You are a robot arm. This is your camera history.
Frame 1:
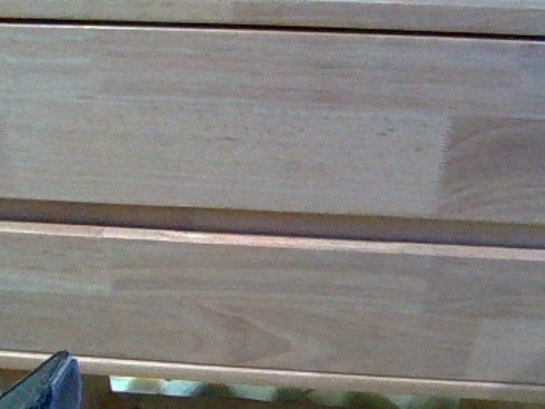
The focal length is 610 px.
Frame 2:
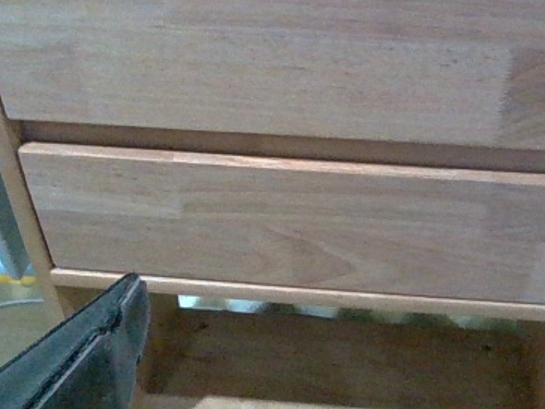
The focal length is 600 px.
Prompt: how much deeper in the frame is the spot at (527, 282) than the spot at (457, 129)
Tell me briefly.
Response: 73mm.

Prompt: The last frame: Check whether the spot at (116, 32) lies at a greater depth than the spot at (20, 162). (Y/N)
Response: N

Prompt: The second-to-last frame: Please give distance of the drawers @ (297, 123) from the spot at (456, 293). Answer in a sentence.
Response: I'd say 187mm.

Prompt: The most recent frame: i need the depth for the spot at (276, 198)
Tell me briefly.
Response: Roughly 494mm from the viewpoint.

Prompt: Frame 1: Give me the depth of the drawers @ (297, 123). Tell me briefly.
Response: 421mm or so.

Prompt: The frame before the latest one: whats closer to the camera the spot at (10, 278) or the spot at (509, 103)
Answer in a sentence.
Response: The spot at (509, 103) is closer.

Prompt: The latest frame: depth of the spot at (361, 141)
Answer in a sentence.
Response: I'd say 460mm.

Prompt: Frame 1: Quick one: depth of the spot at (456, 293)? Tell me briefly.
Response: 477mm from the camera.

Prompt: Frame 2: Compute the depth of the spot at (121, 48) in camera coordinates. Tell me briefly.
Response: Approximately 441mm.

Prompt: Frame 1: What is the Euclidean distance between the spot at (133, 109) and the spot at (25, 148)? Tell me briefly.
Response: Roughly 91mm in a straight line.

